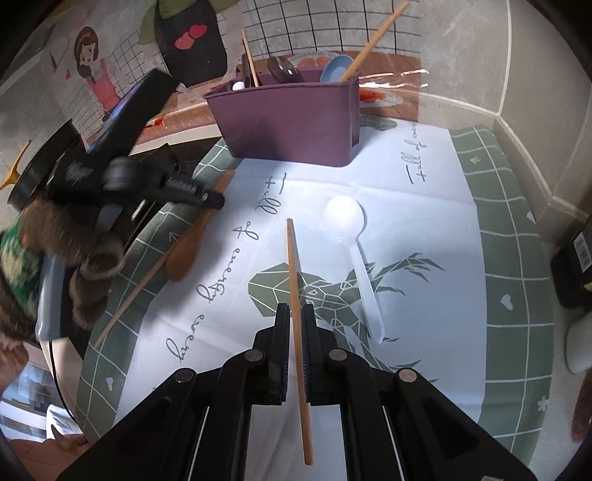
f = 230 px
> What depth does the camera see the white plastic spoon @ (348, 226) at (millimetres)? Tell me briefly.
Measured from the camera, the white plastic spoon @ (348, 226) is 205 millimetres away.
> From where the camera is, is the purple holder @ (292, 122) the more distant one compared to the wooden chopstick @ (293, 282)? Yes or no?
Yes.
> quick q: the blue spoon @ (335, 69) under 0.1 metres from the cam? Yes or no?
No.
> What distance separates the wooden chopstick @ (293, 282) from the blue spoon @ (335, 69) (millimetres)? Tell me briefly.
Taking depth into account, the wooden chopstick @ (293, 282) and the blue spoon @ (335, 69) are 246 millimetres apart.
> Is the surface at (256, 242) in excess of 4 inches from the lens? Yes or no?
Yes.
